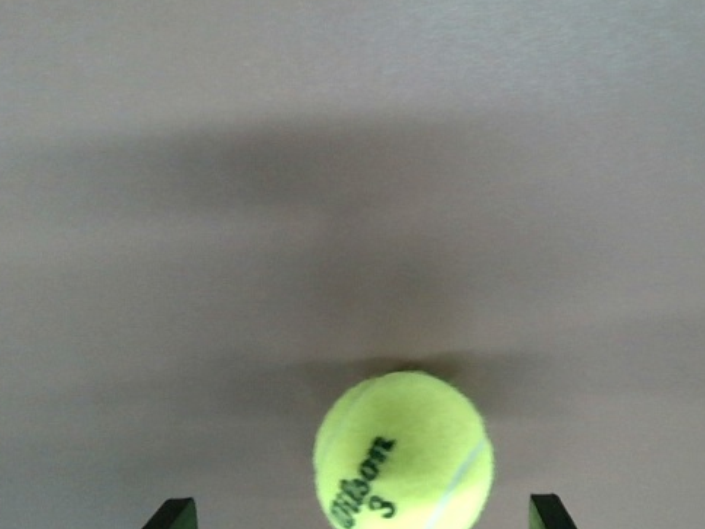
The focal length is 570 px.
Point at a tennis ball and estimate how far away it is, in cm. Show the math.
Pixel: (402, 451)
Edges: (315, 464), (493, 464)
Apparent span = 493 - 315 = 178 px
Real span ≈ 6.4 cm
Distance = focal length × real span / apparent span = 570 × 6.4 / 178 = 20.5 cm
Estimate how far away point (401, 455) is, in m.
0.188
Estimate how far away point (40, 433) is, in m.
0.254
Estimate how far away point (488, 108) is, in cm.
19.7
